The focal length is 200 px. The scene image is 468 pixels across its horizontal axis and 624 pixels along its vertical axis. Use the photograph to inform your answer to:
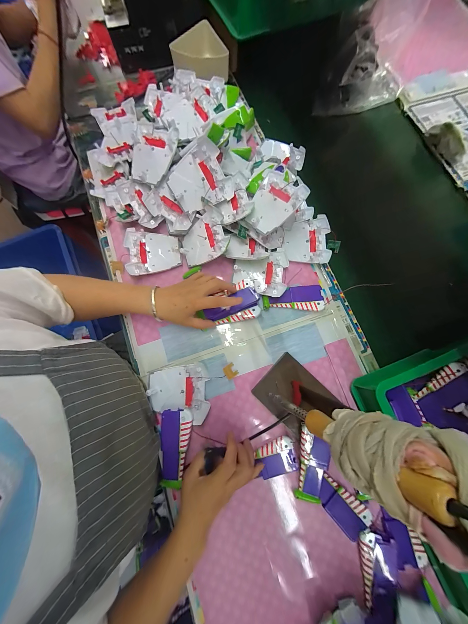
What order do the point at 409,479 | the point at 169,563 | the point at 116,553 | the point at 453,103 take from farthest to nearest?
the point at 453,103 > the point at 169,563 > the point at 116,553 > the point at 409,479

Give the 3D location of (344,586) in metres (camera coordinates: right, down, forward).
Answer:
(0.166, 0.414, 0.305)

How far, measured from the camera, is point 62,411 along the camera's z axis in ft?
0.671

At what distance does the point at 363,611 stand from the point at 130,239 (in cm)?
72.1

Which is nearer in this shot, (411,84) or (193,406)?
(193,406)

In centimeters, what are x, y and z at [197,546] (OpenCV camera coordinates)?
(-5.0, 32.0, 27.5)

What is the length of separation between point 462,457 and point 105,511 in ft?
0.964

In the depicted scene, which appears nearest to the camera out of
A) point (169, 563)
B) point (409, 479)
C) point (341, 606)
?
point (409, 479)

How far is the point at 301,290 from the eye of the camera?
411 mm

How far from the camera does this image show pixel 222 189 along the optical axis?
39.0cm

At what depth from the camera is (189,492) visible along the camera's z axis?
11.53 inches

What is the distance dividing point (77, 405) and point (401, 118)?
95.1cm

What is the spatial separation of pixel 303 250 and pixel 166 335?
0.332 meters

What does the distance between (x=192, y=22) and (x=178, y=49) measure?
79 mm

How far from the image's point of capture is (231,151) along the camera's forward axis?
0.444 m

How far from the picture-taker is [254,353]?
0.394m

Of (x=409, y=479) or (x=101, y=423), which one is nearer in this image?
(x=409, y=479)

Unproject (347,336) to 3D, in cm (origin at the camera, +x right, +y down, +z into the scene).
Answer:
(22.7, 4.9, 40.5)

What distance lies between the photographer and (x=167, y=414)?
34.9 cm

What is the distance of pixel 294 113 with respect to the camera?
0.551 m

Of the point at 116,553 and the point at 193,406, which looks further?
the point at 193,406

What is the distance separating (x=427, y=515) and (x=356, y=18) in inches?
36.46

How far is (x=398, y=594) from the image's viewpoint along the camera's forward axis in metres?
0.301
